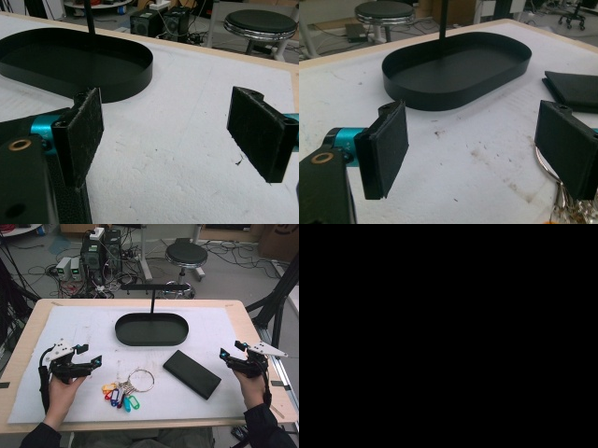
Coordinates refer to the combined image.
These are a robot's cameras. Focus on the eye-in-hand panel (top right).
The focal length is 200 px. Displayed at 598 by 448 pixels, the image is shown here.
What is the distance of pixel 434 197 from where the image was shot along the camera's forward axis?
182mm

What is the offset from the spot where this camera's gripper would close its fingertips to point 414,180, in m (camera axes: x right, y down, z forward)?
(-0.045, 0.058, 0.080)

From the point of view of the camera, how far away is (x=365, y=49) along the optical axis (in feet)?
1.48

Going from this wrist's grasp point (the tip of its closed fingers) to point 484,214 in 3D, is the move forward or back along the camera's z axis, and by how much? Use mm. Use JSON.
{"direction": "forward", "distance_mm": 59}

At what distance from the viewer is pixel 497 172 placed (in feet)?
0.68

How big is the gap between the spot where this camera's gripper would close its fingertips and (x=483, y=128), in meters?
0.15

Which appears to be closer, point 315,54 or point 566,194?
point 566,194

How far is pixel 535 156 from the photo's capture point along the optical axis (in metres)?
0.23

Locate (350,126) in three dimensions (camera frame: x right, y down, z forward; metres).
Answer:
(-0.116, 0.017, 0.243)

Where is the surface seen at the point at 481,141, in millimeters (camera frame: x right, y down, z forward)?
(39, 35, 238)

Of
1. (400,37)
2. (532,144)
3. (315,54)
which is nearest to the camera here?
(532,144)

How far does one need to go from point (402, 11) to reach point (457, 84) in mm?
918

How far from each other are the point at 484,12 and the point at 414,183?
7.510 feet

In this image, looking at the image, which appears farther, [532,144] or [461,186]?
[532,144]

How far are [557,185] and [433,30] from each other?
8.053 feet

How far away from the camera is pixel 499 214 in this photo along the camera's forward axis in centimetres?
17.2

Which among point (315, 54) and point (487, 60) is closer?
point (487, 60)

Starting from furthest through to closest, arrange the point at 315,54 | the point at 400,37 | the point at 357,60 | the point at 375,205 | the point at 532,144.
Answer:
the point at 400,37 > the point at 315,54 > the point at 357,60 > the point at 532,144 > the point at 375,205

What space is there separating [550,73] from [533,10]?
3639 millimetres

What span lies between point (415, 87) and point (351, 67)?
0.12 metres

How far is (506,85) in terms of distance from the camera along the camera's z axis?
0.34 m

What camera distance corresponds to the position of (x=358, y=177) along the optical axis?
7.55 inches

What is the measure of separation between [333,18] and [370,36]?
418 mm

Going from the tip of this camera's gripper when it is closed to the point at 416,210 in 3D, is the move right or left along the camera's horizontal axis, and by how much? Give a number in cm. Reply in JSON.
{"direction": "left", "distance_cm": 4.0}

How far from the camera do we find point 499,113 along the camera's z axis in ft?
0.92

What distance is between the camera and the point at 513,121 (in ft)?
0.88

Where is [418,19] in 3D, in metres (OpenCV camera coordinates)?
(-0.402, -1.237, 2.701)
